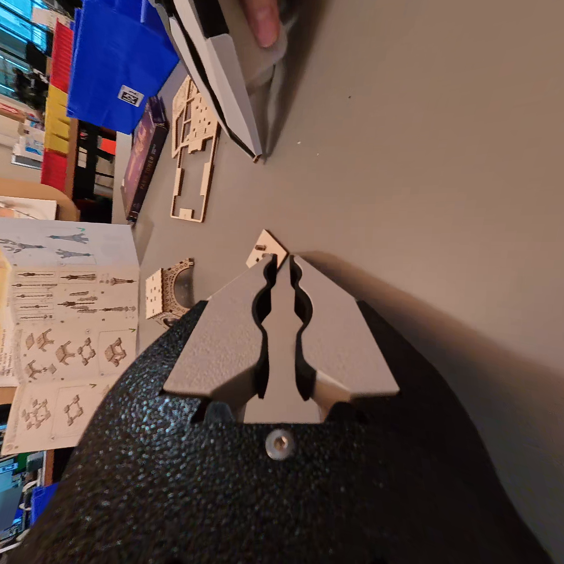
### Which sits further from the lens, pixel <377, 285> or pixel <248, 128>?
pixel <248, 128>

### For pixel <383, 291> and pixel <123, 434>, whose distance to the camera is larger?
pixel <383, 291>

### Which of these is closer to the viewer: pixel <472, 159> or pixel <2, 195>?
pixel <472, 159>

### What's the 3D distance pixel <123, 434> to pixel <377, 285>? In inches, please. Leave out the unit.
4.3

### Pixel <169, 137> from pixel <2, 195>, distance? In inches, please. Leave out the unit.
10.9

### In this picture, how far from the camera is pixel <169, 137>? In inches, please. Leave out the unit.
13.4

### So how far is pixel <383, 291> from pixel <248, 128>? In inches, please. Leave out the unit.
5.4

